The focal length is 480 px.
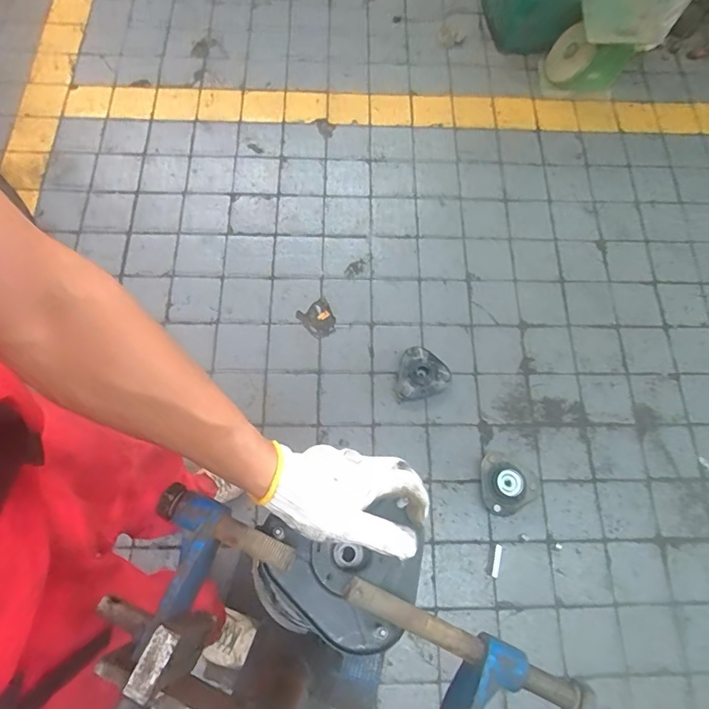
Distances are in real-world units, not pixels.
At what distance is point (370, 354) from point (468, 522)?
53.6cm

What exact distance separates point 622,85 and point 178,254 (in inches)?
65.53

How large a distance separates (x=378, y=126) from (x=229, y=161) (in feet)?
1.73

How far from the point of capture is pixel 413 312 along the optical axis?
147.3 centimetres

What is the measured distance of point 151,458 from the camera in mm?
801

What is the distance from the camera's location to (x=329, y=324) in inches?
56.64

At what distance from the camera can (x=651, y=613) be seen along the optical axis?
1218 mm

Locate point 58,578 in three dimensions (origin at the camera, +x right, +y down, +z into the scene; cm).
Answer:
(-29.2, 22.1, 47.3)

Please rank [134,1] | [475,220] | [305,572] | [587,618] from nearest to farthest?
[305,572] < [587,618] < [475,220] < [134,1]

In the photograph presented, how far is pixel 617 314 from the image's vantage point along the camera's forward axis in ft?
4.91

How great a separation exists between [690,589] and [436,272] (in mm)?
1097

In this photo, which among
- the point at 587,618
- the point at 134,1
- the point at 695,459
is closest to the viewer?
the point at 587,618

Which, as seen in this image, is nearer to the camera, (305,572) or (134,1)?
(305,572)

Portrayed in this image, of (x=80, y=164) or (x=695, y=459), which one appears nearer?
(x=695, y=459)

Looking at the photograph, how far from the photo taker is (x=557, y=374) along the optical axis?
4.619 feet

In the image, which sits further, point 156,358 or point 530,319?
point 530,319

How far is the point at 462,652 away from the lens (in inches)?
16.40

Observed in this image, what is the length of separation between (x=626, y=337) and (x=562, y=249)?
344mm

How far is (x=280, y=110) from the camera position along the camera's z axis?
1698mm

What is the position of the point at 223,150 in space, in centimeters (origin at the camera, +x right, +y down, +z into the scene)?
(-44.7, -69.5, 163.1)

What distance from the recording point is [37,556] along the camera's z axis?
1.328ft

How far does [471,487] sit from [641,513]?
0.47 metres

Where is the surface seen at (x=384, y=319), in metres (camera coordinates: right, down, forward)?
(0.090, -0.107, 1.456)
